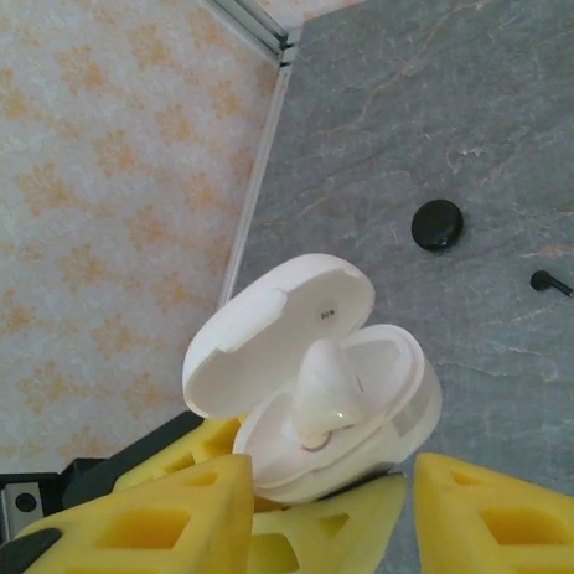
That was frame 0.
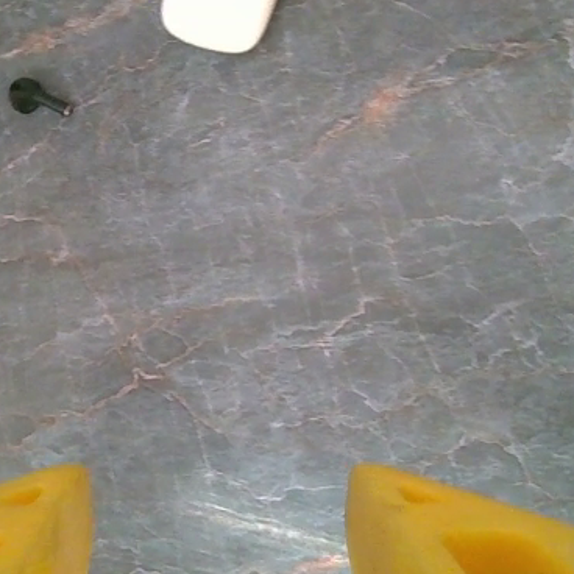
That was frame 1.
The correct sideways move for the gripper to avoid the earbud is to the right.
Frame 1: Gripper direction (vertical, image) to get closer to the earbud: up.
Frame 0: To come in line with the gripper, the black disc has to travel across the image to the left.
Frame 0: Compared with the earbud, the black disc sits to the right in the photo.
